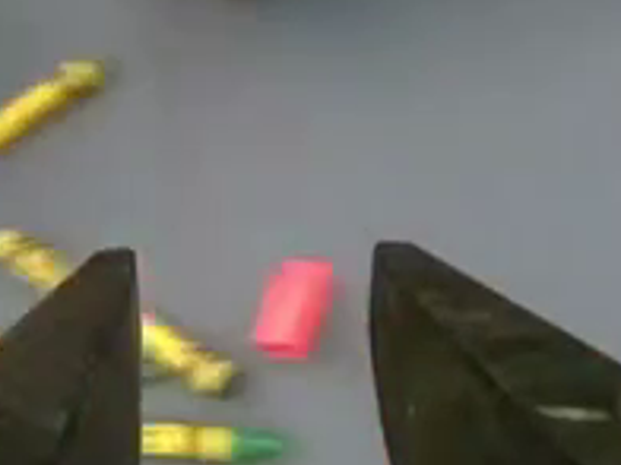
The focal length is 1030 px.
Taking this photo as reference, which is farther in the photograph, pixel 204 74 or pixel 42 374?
pixel 204 74

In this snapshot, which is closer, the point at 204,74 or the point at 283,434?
the point at 283,434

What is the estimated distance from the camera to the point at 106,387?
0.259 ft

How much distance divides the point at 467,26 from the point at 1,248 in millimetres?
138

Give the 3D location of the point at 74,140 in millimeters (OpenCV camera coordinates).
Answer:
(-68, -26, 287)

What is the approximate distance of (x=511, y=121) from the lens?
10.34 inches

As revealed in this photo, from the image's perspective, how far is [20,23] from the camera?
0.30m

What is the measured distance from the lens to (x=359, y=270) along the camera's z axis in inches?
10.33

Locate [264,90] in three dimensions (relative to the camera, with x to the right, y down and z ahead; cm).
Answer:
(-1.3, -3.9, 27.8)

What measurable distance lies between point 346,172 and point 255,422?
6.7cm

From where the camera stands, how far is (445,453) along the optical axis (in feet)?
0.29

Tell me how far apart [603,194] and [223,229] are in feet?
0.30

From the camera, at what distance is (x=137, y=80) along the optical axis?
28.8cm

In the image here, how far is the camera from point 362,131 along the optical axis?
0.27 m

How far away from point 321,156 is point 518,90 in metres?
0.05

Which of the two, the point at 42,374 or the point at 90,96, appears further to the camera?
the point at 90,96

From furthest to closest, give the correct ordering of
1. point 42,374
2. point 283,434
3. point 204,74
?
1. point 204,74
2. point 283,434
3. point 42,374

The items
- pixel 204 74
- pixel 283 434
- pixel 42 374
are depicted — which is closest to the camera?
pixel 42 374

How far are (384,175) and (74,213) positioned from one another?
0.282 ft

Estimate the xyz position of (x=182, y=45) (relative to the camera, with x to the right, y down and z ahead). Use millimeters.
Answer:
(-37, -53, 287)

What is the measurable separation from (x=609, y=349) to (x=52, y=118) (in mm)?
158

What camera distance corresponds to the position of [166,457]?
26.2cm

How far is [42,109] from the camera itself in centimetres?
28.5
